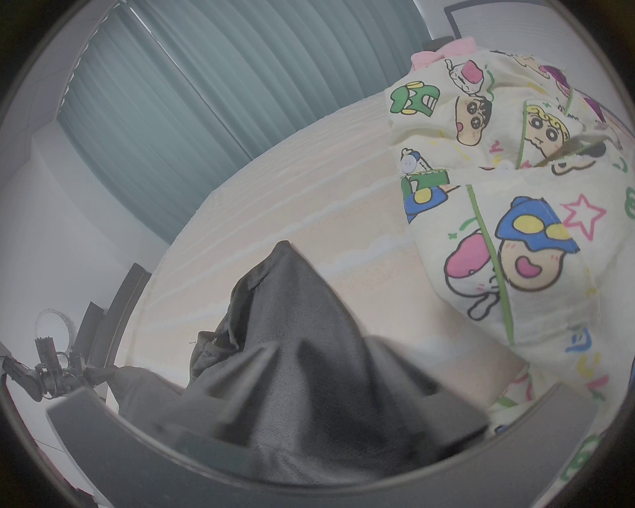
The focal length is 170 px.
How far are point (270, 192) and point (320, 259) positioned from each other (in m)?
0.232

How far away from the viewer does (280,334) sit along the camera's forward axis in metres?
0.084

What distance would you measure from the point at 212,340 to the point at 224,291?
0.263ft

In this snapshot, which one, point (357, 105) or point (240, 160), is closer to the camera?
point (357, 105)

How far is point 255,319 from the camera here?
0.420ft

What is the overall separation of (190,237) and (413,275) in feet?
2.090

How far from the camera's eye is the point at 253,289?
14.9 cm

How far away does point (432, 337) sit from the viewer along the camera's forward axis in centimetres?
7.1

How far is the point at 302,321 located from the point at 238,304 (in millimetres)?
85

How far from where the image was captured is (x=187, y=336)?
173 millimetres

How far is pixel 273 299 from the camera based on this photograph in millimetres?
128

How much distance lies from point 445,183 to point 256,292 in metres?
0.168

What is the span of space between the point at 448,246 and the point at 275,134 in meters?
1.468

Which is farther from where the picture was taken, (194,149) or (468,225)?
(194,149)

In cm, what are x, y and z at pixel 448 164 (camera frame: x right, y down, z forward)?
(9.5, -6.5, 9.7)

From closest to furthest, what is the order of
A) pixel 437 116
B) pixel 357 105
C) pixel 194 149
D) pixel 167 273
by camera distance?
pixel 437 116 → pixel 167 273 → pixel 357 105 → pixel 194 149

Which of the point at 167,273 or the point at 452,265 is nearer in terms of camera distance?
the point at 452,265

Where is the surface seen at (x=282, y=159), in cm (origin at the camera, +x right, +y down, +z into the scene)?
(-10.4, -28.5, 47.4)

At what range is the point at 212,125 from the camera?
1035 mm

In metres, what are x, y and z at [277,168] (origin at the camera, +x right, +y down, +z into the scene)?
(-0.107, -0.233, 0.429)

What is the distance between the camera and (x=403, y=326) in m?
0.081

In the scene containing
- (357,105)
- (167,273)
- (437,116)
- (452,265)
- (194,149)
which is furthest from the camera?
(194,149)

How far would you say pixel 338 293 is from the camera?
114 mm
